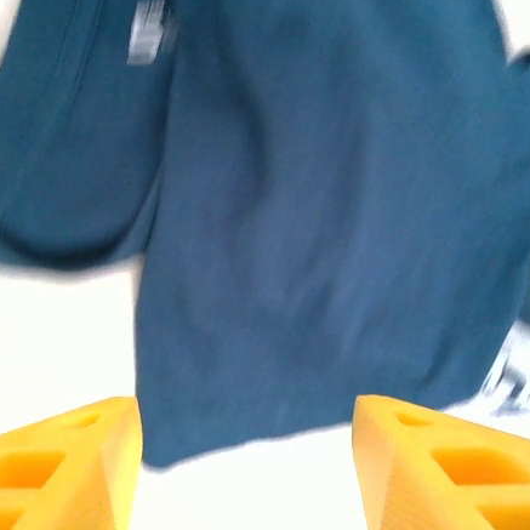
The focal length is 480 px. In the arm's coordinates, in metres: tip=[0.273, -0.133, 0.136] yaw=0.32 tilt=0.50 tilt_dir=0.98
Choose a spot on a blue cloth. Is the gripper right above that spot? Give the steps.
Blue cloth: at (323, 204)
Where the gripper would land: (132, 284)
Error right in the image ≈ 0.073 m
Error up in the image ≈ 0.034 m
Image right, in the arm's axes = (cos(yaw), sin(yaw)) = (cos(0.32), sin(0.32)) = (0.949, 0.315)
Image up, in the arm's axes = (-sin(yaw), cos(yaw)) = (-0.315, 0.949)
Move = error right × image right + error up × image up = 0.073 × (0.949, 0.315) + 0.034 × (-0.315, 0.949) = (0.059, 0.055) m
New position = tip + move = (0.273, -0.133) + (0.059, 0.055) = (0.332, -0.078) m
Distance to move = √(0.059² + 0.055²) = 0.081 m
Lined up (within 0.02 m)? 0.081 ≥ 0.02, so no
